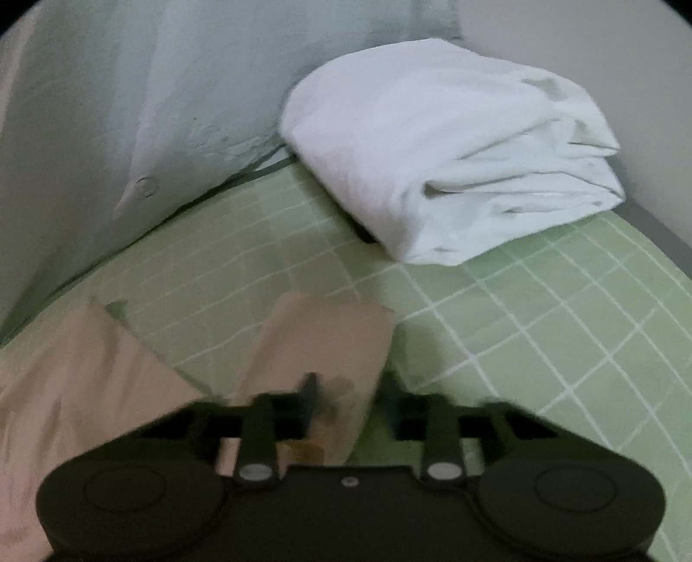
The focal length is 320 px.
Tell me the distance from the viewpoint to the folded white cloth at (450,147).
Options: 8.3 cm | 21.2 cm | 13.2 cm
13.2 cm
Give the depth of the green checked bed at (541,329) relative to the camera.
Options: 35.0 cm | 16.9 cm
16.9 cm
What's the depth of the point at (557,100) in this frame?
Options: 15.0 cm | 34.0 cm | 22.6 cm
15.0 cm
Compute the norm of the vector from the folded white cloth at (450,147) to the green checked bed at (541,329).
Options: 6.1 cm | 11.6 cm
11.6 cm
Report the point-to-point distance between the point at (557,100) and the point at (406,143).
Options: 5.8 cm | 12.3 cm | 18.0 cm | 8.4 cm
12.3 cm
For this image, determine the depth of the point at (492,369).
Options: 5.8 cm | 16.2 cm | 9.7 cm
16.2 cm
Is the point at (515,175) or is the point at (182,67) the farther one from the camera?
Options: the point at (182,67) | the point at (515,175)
the point at (182,67)
